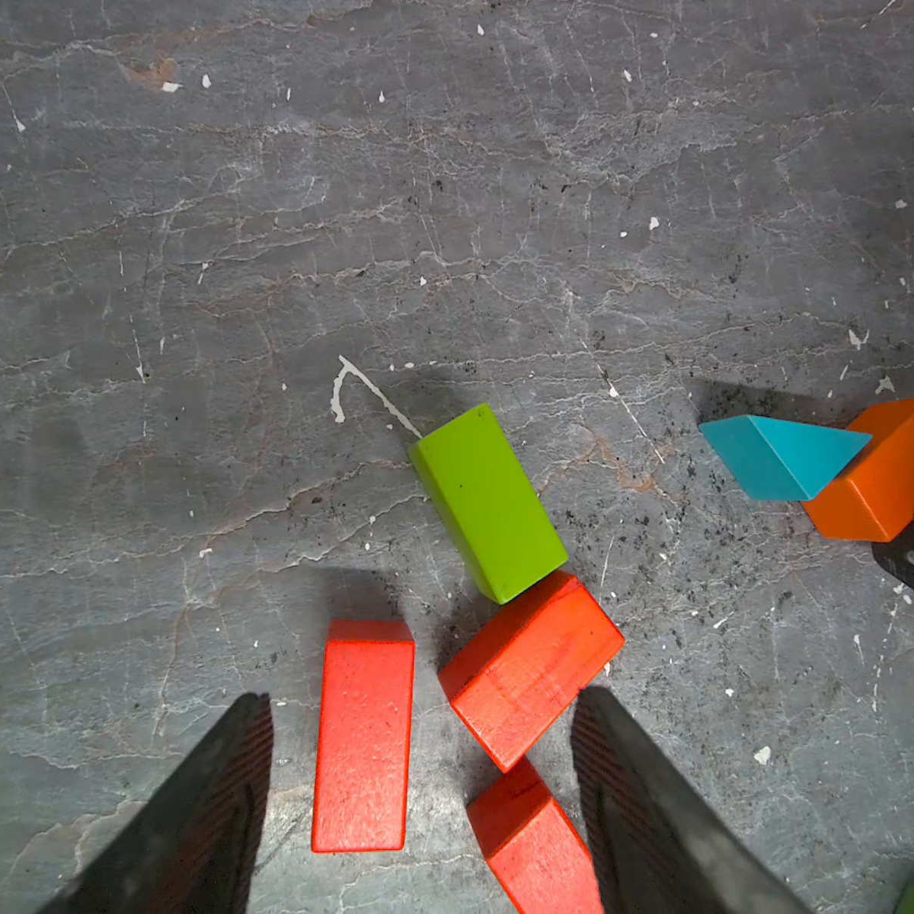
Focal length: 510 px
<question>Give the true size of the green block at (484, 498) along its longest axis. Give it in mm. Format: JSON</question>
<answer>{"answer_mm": 60}</answer>
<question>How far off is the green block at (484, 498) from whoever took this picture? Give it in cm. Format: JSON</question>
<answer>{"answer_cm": 17.8}</answer>
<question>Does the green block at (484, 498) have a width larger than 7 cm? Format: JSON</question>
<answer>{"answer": false}</answer>
